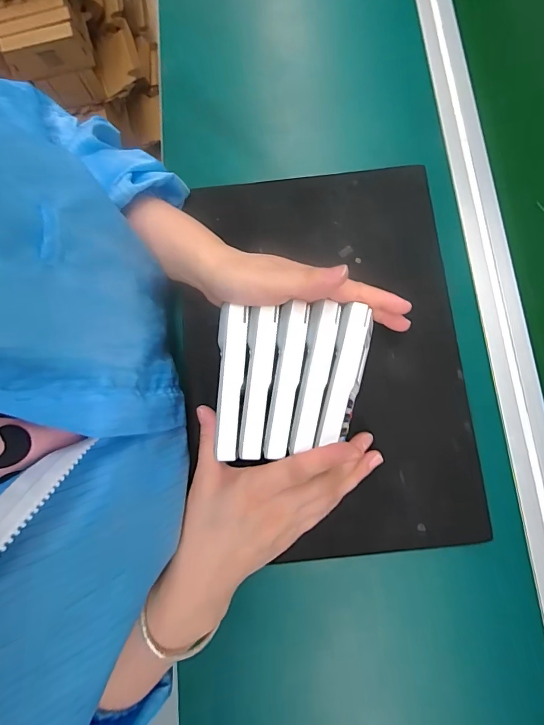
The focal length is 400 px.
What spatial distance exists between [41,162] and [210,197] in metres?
0.183

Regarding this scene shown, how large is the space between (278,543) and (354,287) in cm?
20.4

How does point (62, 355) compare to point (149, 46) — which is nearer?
point (62, 355)

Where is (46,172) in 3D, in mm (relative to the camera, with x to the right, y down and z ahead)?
(-126, -111, 235)

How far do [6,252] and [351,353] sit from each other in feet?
0.725

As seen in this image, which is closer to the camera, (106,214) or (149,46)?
(106,214)

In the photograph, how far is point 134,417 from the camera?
265mm

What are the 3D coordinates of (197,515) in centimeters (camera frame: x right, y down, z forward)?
(-5.0, 10.8, 31.7)

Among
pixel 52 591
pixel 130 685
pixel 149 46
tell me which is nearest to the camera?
pixel 52 591

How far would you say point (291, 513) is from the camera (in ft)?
1.042

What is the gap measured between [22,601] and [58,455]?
0.211 feet

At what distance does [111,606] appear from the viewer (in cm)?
24.9

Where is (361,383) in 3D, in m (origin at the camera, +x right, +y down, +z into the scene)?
(0.082, 0.015, 0.350)

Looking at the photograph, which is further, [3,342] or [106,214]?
[106,214]

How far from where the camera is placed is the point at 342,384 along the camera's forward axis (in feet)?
1.001

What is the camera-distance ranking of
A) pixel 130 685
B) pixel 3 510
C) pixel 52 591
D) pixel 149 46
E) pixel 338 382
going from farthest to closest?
pixel 149 46
pixel 130 685
pixel 338 382
pixel 52 591
pixel 3 510

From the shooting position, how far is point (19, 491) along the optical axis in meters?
0.210

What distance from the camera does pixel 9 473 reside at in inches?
8.54

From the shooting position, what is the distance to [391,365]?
35.2 cm

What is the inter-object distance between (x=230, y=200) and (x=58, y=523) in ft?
0.981

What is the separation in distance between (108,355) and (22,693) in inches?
6.36

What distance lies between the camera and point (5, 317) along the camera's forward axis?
21.2 centimetres

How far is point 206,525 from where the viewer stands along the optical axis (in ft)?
1.034
